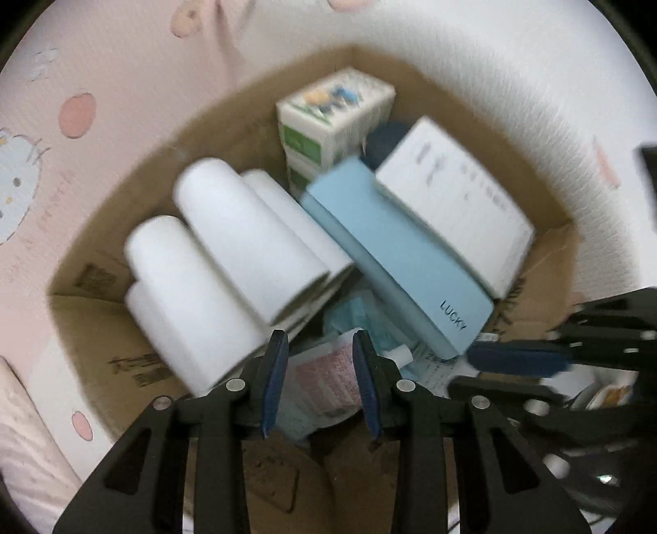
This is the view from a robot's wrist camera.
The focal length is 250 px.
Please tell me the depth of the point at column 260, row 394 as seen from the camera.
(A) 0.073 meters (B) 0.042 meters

A

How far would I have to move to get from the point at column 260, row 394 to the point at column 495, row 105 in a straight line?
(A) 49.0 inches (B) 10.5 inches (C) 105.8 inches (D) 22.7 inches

B

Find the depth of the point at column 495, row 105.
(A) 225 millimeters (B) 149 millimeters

B

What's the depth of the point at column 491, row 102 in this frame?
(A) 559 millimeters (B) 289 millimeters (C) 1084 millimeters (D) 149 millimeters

D

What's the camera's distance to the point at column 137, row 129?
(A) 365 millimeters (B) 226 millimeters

B

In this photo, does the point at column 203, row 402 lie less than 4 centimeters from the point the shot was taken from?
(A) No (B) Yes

A

